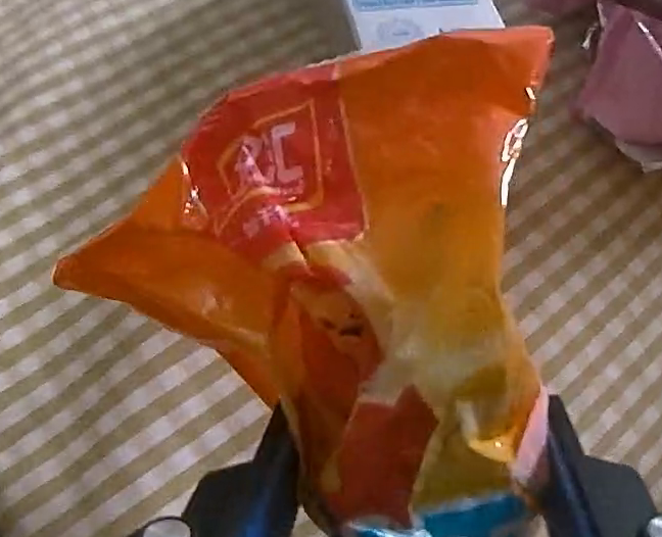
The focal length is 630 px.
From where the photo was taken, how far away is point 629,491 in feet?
0.266

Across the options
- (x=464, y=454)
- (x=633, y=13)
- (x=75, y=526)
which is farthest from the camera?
(x=633, y=13)

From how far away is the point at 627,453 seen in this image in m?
0.180

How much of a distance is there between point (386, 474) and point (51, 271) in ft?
0.459

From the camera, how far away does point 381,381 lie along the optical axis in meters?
0.088

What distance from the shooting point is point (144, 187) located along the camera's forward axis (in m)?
0.197

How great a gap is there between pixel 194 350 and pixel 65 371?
40mm

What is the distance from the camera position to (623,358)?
19.1cm

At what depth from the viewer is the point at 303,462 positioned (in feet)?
0.318

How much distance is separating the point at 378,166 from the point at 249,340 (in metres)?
0.035

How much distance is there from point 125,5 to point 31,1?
44mm

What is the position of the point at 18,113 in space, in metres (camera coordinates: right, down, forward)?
(-0.114, -0.054, 0.202)

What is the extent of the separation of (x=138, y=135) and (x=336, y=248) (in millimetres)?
134

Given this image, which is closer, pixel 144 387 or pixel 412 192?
pixel 412 192

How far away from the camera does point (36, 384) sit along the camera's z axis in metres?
0.171

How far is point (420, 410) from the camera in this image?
0.087 metres

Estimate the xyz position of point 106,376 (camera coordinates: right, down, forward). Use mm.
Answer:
(-66, 31, 174)

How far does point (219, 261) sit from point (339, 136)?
3.0 cm

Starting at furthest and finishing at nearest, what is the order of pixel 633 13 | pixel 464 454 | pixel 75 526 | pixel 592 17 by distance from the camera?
pixel 592 17
pixel 633 13
pixel 75 526
pixel 464 454

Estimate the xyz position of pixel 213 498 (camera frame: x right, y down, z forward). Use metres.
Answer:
(-0.018, 0.034, 0.087)

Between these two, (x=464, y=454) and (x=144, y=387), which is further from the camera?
(x=144, y=387)

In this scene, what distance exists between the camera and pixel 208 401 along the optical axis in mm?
175

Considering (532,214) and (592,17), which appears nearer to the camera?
(532,214)
